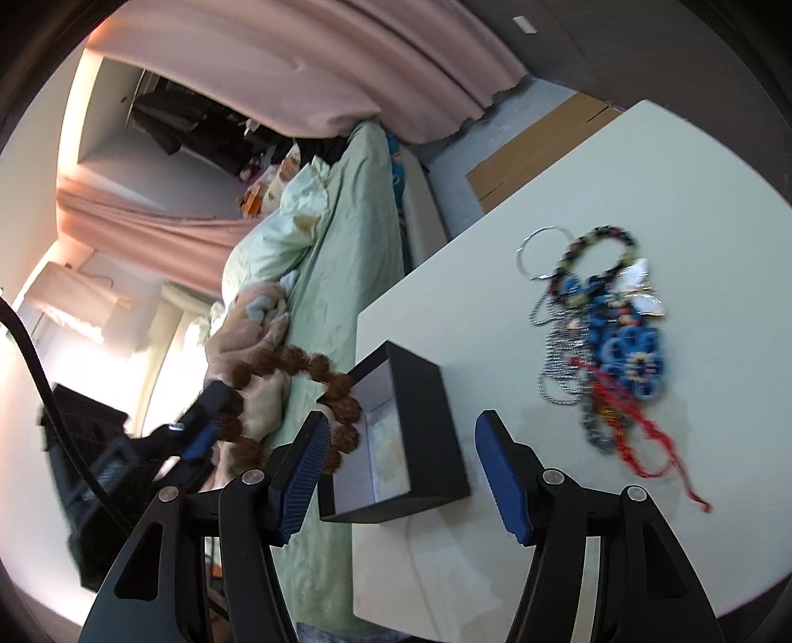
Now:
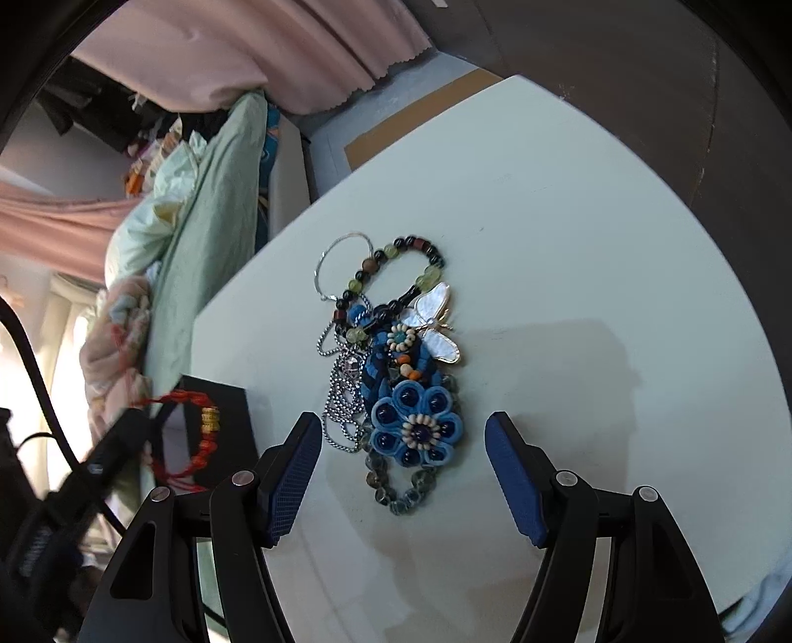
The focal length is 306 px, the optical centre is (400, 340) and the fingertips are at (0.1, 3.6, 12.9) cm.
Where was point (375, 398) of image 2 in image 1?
[602, 341]
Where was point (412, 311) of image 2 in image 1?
[620, 279]
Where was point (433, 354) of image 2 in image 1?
[644, 310]
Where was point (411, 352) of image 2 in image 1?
[627, 307]
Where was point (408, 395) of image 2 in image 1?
[629, 337]
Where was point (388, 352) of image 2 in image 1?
[608, 308]
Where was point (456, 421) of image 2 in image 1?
[663, 361]
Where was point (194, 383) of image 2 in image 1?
[398, 351]
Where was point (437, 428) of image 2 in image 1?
[650, 365]
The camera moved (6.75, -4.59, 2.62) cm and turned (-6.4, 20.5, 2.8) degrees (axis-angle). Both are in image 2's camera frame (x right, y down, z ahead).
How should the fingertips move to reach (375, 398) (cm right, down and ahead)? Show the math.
In image 1: (602, 341)
Lens distortion: too large to triangulate
Depth ~ 13.9 cm
Right of the camera = (x - centre x) * depth / focal length = (375 - 400) * 13.9 / 306 = -1.1 cm
Down from the camera = (y - centre y) * depth / focal length = (398 - 340) * 13.9 / 306 = 2.6 cm
From the fingertips = (right, down, depth) - fingertips = (-1.1, 2.6, 13.9) - (0.1, 3.6, 12.9) = (-1.2, -1.0, 1.0) cm
Would the fingertips close on that exact spot? maybe
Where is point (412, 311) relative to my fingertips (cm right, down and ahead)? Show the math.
In image 1: (620, 279)
Lens distortion: too large to triangulate
Depth ~ 15.5 cm
Right of the camera = (x - centre x) * depth / focal length = (412 - 400) * 15.5 / 306 = 0.6 cm
Down from the camera = (y - centre y) * depth / focal length = (311 - 340) * 15.5 / 306 = -1.5 cm
From the fingertips = (right, down, depth) - fingertips = (0.6, -1.5, 15.5) - (0.1, 3.6, 12.9) = (0.5, -5.1, 2.6) cm
Would the fingertips close on that exact spot? no
